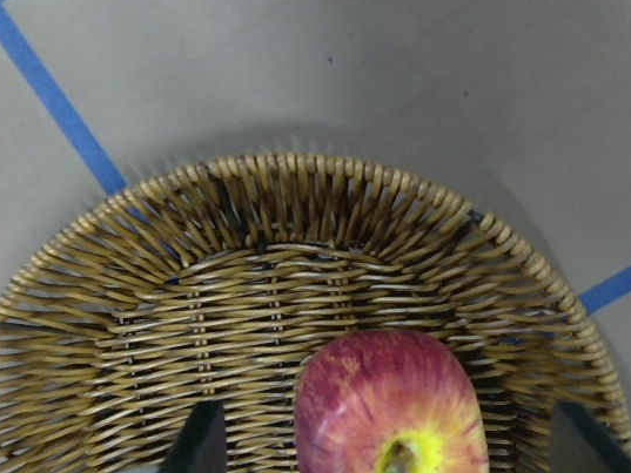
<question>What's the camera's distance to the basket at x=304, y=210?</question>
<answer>approximately 8.3 inches</answer>
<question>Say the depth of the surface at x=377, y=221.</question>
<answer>approximately 8.2 inches</answer>
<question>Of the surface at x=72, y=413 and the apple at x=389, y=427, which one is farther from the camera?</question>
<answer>the surface at x=72, y=413</answer>
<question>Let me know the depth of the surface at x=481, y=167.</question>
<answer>approximately 8.9 inches</answer>
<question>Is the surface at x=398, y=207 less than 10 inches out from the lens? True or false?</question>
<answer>true</answer>
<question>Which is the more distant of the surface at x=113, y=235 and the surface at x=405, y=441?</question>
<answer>the surface at x=113, y=235</answer>
